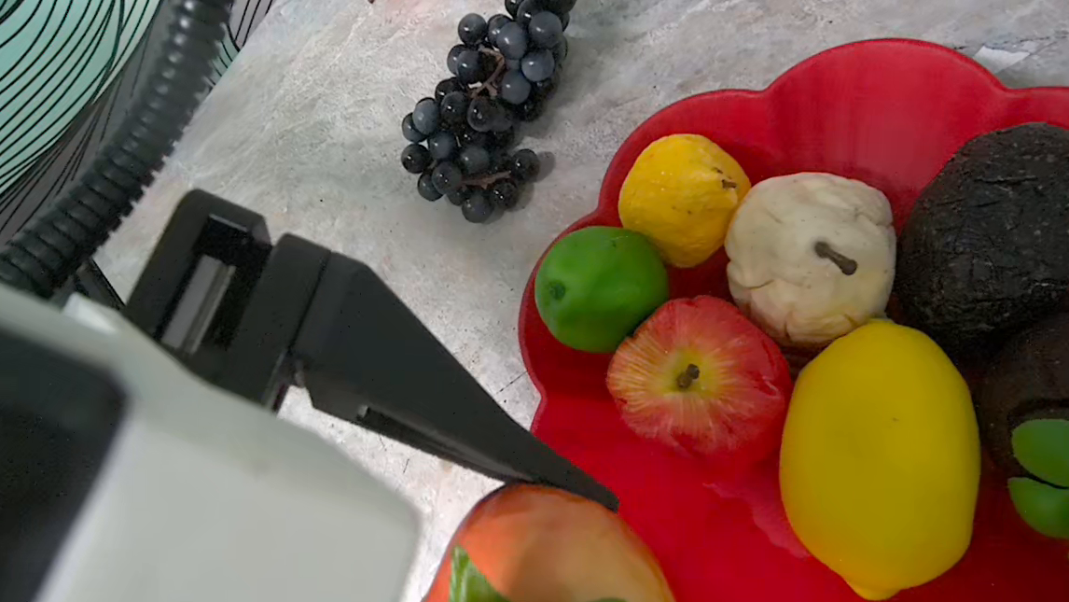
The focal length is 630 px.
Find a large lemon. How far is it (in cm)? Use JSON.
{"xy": [880, 468], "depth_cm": 20.5}
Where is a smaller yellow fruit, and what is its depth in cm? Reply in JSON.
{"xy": [687, 183], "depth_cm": 26.7}
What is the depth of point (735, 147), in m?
0.300
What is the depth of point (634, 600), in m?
0.102
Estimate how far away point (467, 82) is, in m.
0.389
